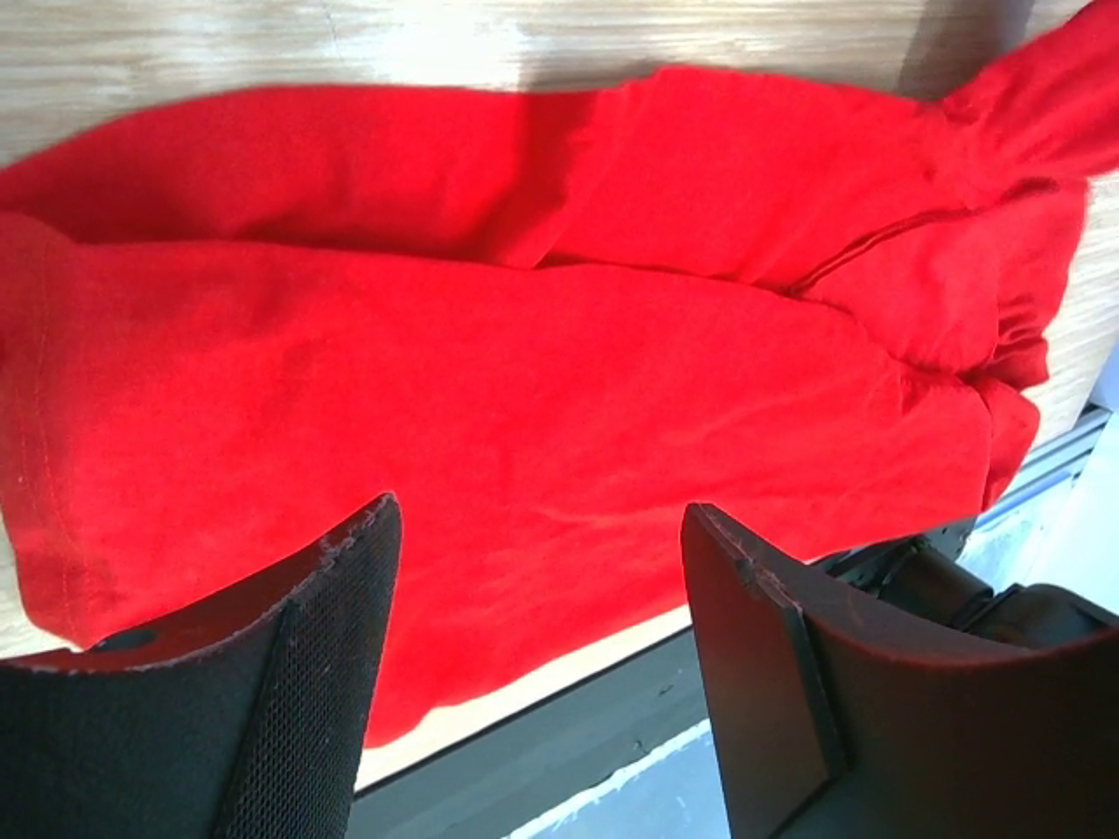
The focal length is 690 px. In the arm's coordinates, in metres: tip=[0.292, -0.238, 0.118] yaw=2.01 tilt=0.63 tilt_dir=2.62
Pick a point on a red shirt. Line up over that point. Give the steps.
Red shirt: at (525, 352)
Going straight down, the gripper lands at: (401, 358)
Offset right in the picture: about 0.047 m
Offset up in the picture: about -0.011 m
Picture right, in the arm's axes = (cos(yaw), sin(yaw)) = (cos(2.01), sin(2.01)) = (-0.425, 0.905)
Picture up, in the arm's axes = (-sin(yaw), cos(yaw)) = (-0.905, -0.425)
Move = offset right * picture right + offset up * picture up = 0.047 * (-0.425, 0.905) + (-0.011) * (-0.905, -0.425) = (-0.010, 0.047) m
New position = tip + move = (0.292, -0.238) + (-0.010, 0.047) = (0.282, -0.191) m
Distance to move = sqrt((-0.010)^2 + 0.047^2) = 0.048 m
Lined up already (within 0.02 m)? 0.048 >= 0.02, so no
